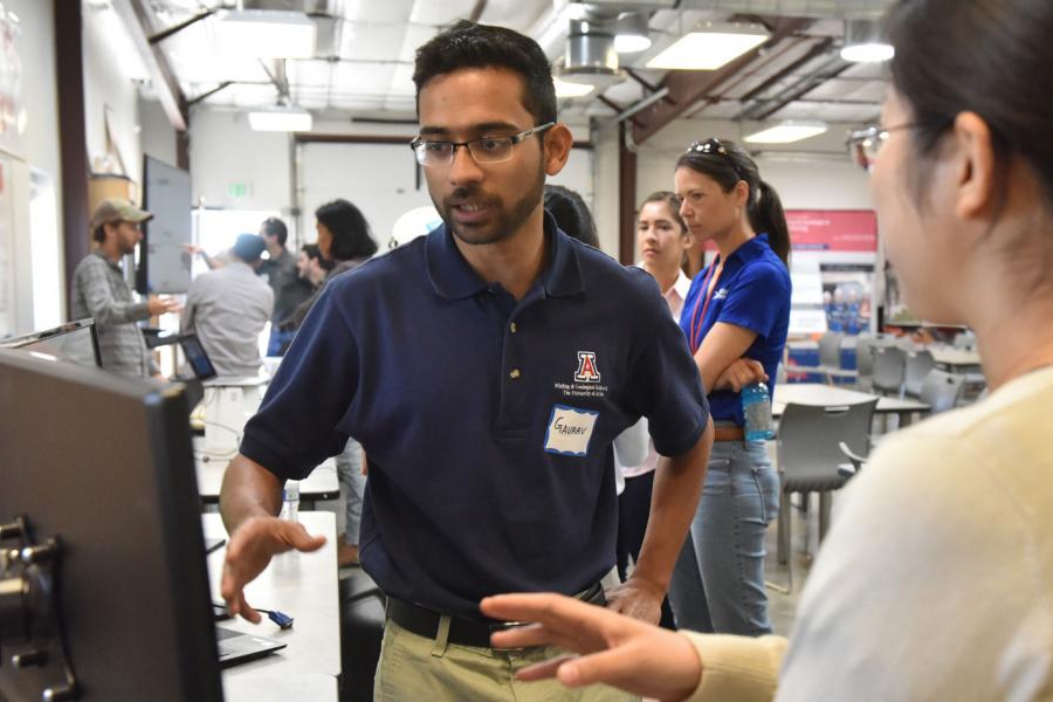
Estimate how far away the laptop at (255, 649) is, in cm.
174.6
